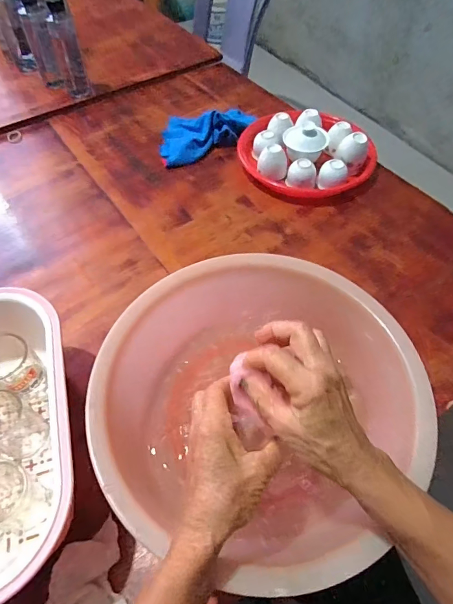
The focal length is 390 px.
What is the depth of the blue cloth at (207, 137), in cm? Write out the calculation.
Edges: (161, 136), (255, 119)
Actual span ≈ 18.9 cm
Span in the image = √((255 − 161)² + (136 − 119)²) = 96 px
Depth = focal length × actual span / span in the image = 390 × 18.9 / 96 = 76.8 cm
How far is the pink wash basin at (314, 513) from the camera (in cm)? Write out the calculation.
Edges: (86, 425), (437, 425)
Actual span ≈ 38.7 cm
Span in the image = 437 − 86 = 351 px
Depth = focal length × actual span / span in the image = 390 × 38.7 / 351 = 43.0 cm
